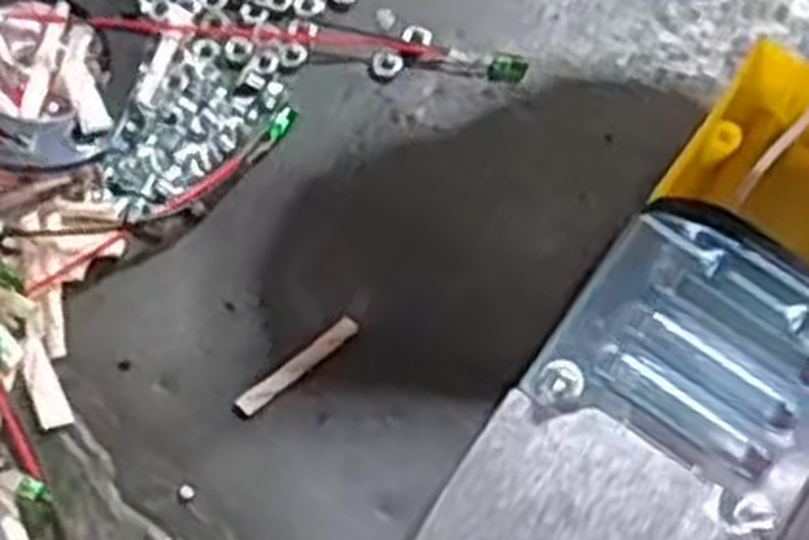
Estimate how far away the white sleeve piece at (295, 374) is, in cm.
28.8
